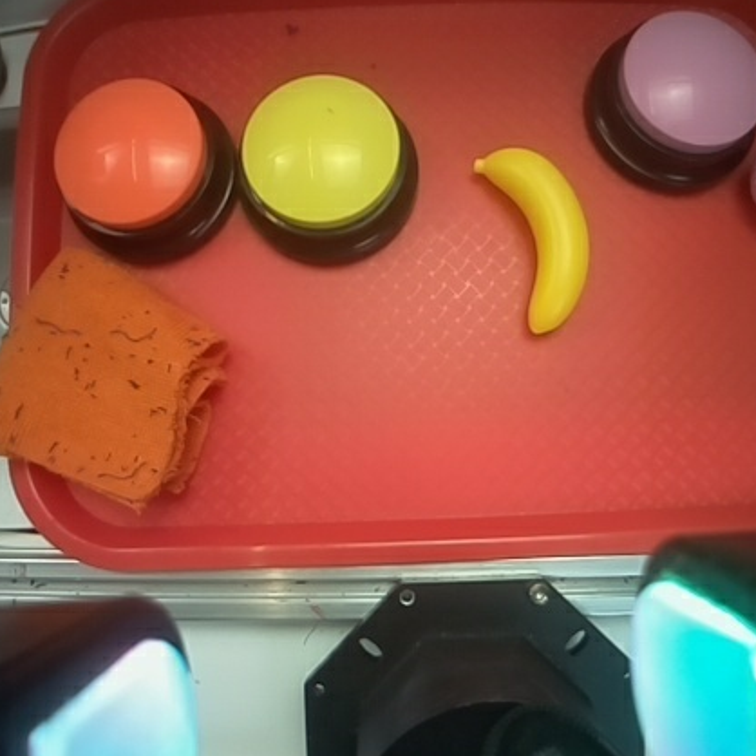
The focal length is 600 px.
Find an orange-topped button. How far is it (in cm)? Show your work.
Location: (136, 158)
Endpoints: (60, 190), (201, 120)
Size in the image = sqrt((201 - 60)^2 + (190 - 120)^2) = 157 px
Physical size ≈ 7.1 cm
Depth = focal length * physical size / size in the image = 600 * 7.1 / 157 = 27.1 cm
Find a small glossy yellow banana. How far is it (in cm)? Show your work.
Location: (545, 234)
Endpoints: (514, 148), (571, 314)
Size in the image = sqrt((571 - 514)^2 + (314 - 148)^2) = 176 px
Physical size ≈ 8.1 cm
Depth = focal length * physical size / size in the image = 600 * 8.1 / 176 = 27.6 cm
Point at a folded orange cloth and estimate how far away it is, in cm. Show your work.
Location: (96, 375)
Endpoints: (6, 338), (208, 427)
Size in the image = sqrt((208 - 6)^2 + (427 - 338)^2) = 221 px
Physical size ≈ 9.8 cm
Depth = focal length * physical size / size in the image = 600 * 9.8 / 221 = 26.6 cm
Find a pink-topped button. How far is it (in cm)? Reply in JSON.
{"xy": [689, 89], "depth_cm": 26.1}
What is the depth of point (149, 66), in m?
0.29
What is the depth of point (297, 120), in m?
0.25
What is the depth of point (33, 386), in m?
0.26
